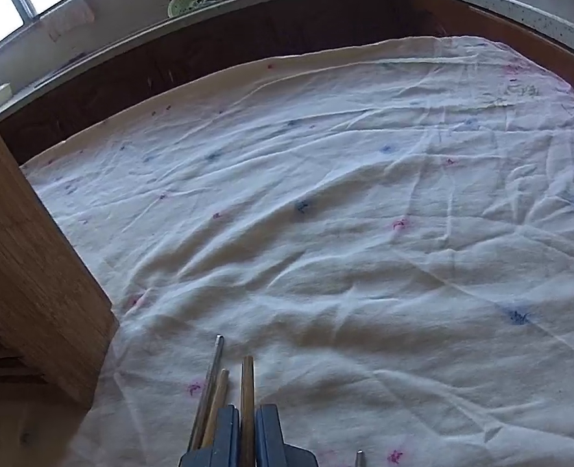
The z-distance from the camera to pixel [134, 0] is 54 inches.
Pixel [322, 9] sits 39 inches from the camera.
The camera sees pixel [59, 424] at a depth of 6 inches.
